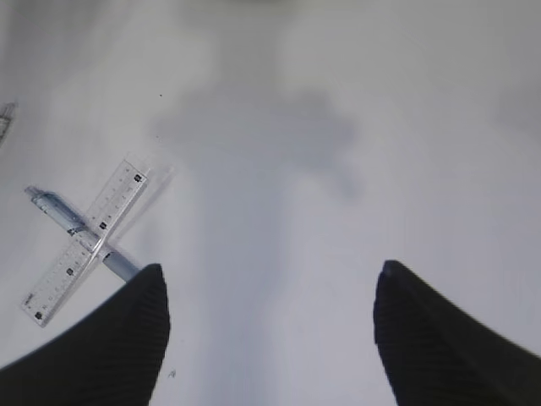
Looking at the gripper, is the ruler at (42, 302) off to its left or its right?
left
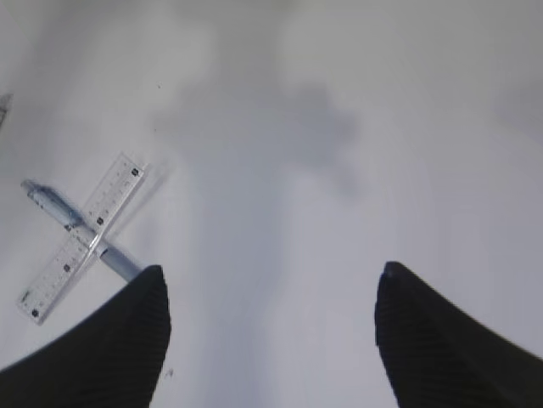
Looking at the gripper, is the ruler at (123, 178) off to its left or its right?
left
